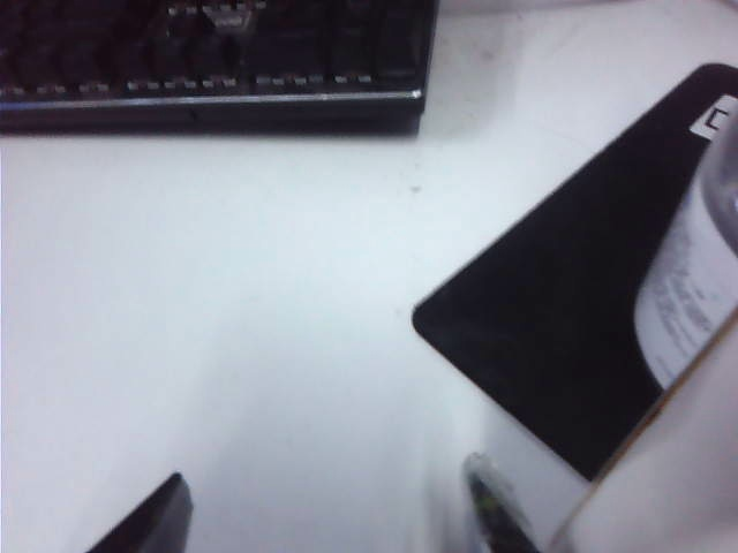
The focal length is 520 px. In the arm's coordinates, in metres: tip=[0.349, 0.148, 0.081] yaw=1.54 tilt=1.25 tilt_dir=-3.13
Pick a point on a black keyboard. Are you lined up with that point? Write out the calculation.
Black keyboard: pixel (83, 62)
Going straight down, the gripper lands: below the picture
Gap right in the picture ≈ -0.135 m
Gap up in the picture ≈ 0.198 m
Picture right, in the arm's axes = (cos(yaw), sin(yaw)) = (cos(1.54), sin(1.54)) = (0.031, 1.000)
Picture up, in the arm's axes = (-sin(yaw), cos(yaw)) = (-1.000, 0.031)
Move = gap right * picture right + gap up * picture up = -0.135 * (0.031, 1.000) + 0.198 * (-1.000, 0.031) = (-0.202, -0.129) m
Goal = tip + move = (0.349, 0.148) + (-0.202, -0.129) = (0.147, 0.019) m
Distance to move = sqrt((-0.202)^2 + (-0.129)^2) = 0.240 m
Lined up (within 0.02 m)? 0.240 >= 0.02, so no
